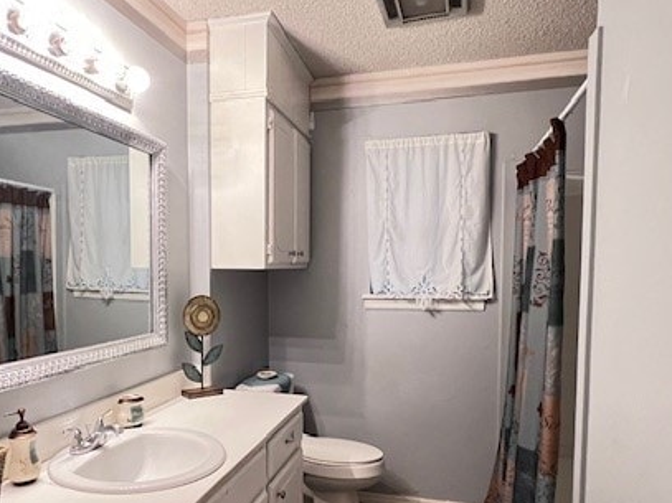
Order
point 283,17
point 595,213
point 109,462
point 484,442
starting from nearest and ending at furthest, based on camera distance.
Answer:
1. point 595,213
2. point 109,462
3. point 283,17
4. point 484,442

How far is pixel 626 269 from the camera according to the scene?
3.22ft

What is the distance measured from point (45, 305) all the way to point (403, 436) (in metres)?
2.05

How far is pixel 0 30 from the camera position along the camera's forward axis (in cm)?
127

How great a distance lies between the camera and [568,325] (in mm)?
2337

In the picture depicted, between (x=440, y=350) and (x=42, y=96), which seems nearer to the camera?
(x=42, y=96)

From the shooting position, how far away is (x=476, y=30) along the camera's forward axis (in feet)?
7.72

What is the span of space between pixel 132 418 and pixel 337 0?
1.74m

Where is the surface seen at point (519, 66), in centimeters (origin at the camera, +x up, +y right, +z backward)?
(89, 88, -266)

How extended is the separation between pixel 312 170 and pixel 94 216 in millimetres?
1508

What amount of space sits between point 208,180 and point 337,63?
968 millimetres

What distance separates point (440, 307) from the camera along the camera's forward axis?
275 centimetres

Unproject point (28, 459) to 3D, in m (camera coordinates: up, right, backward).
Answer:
(-0.53, -0.78, -1.15)

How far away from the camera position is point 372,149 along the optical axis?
9.33 feet

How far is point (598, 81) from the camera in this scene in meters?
1.13

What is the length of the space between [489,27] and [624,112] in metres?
1.48

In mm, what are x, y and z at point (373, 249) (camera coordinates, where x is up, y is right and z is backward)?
(-3, 200, -2825)

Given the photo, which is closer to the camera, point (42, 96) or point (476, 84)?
point (42, 96)

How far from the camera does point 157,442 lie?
1.52 metres

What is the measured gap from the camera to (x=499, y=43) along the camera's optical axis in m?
2.49

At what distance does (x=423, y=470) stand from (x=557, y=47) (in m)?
2.24

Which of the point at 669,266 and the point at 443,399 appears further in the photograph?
the point at 443,399

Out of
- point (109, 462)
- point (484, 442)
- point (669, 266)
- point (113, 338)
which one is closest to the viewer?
point (669, 266)
